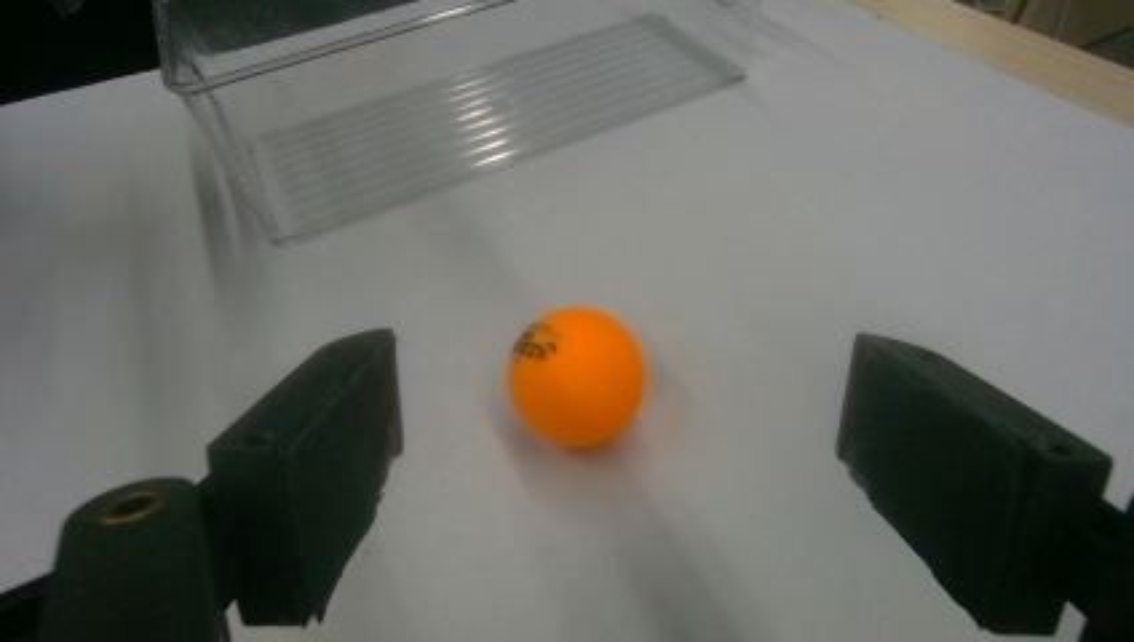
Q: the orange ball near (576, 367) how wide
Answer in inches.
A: 1.5 in.
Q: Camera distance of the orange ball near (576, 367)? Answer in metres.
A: 0.154 m.
